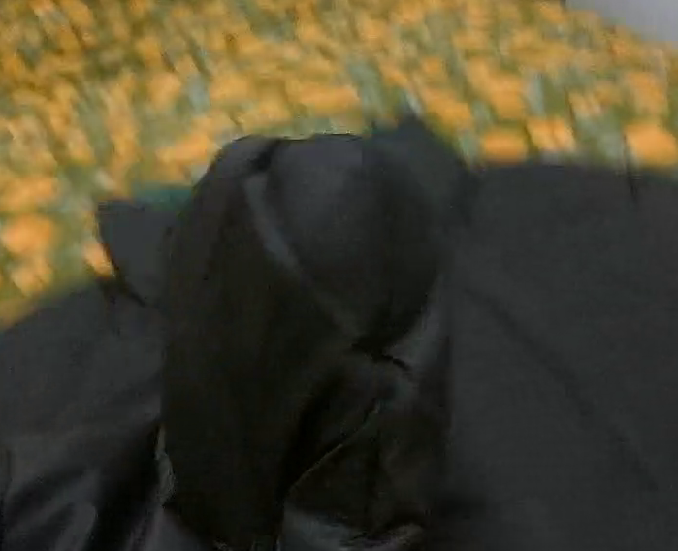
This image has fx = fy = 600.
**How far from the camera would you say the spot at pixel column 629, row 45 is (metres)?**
About 0.617 m.

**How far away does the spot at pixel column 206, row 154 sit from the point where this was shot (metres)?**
About 0.469 m.

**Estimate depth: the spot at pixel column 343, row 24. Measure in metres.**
About 0.813 m.

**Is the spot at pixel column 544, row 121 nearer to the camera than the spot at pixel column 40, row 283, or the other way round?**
The spot at pixel column 40, row 283.

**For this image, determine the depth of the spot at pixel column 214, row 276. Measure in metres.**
About 0.096 m.

